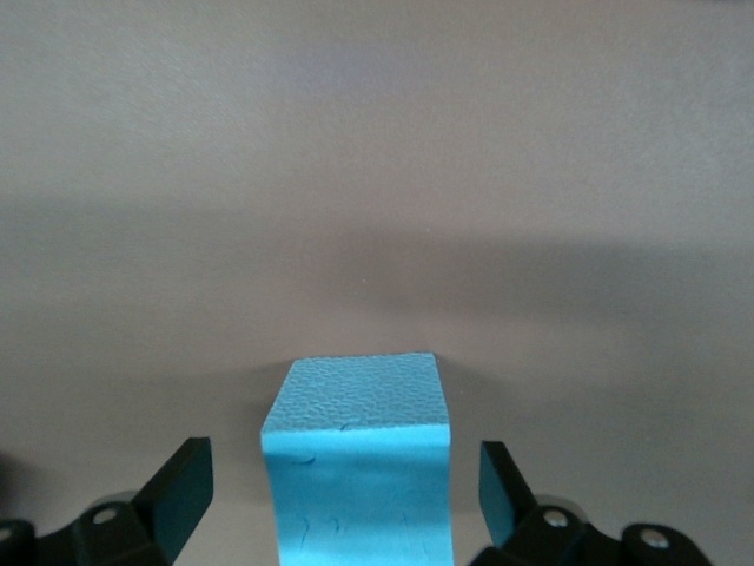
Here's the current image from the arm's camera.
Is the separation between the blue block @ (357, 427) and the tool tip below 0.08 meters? yes
